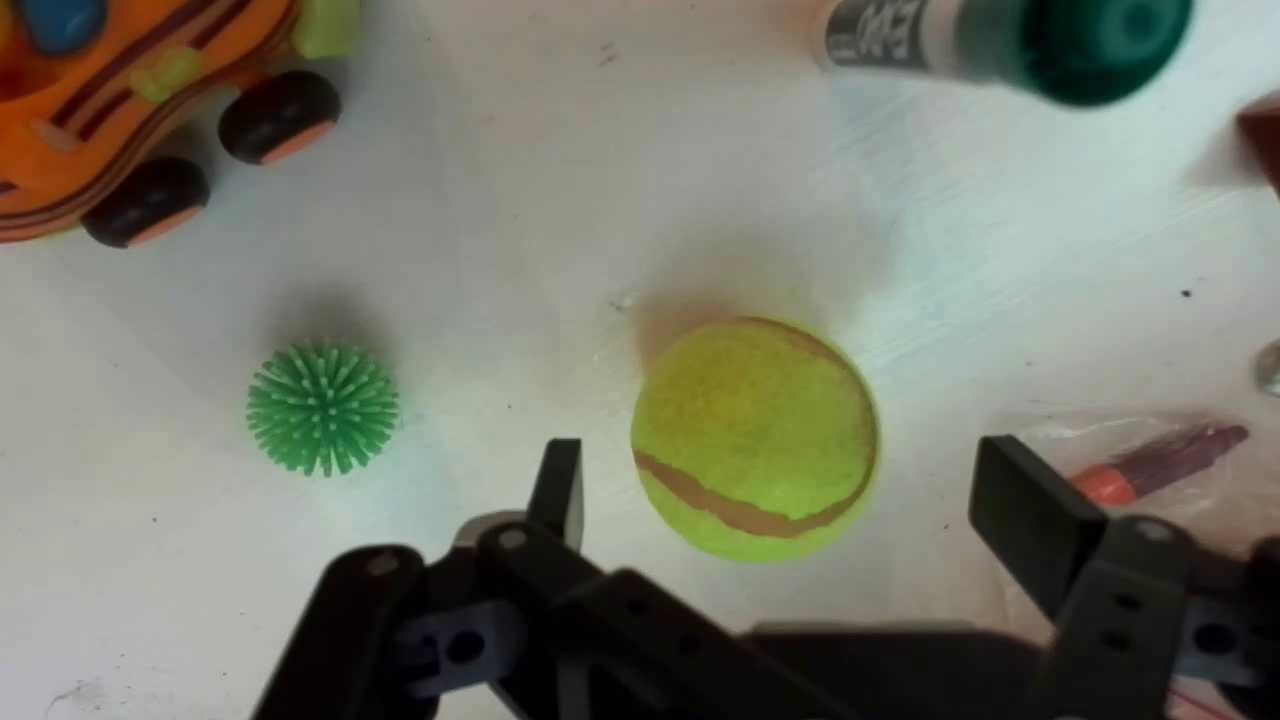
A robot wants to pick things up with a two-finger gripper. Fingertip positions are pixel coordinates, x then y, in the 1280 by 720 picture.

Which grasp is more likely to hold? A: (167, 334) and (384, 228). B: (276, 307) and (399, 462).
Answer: B

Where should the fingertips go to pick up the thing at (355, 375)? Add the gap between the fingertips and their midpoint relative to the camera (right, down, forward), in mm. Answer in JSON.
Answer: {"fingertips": [[251, 322], [418, 454]], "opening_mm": 58, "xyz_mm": [-88, 7, 210]}

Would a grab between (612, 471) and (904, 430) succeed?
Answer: Yes

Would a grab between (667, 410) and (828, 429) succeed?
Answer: No

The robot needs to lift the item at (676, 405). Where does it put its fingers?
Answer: [[593, 442], [910, 375]]

